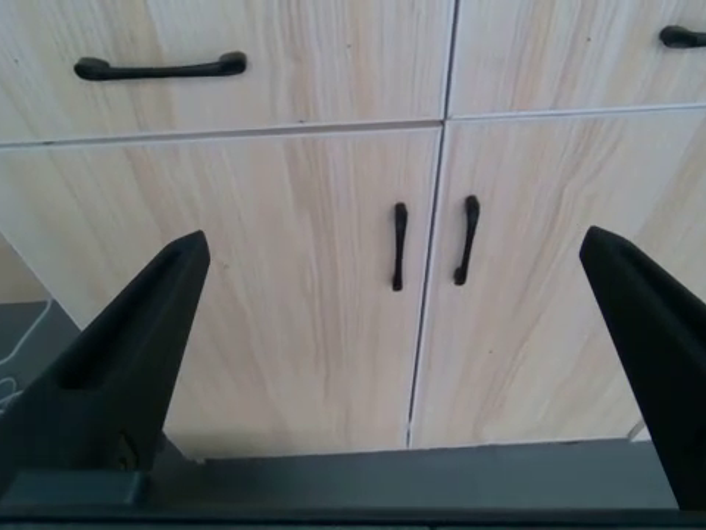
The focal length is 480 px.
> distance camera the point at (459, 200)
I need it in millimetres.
About 496 millimetres
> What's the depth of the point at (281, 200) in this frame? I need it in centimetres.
About 48.3 centimetres
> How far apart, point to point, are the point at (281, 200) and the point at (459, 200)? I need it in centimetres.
About 17.9 centimetres
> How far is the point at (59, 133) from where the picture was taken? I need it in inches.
About 16.4 inches
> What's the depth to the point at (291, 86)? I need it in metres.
About 0.394 metres
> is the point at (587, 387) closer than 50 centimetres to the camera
No
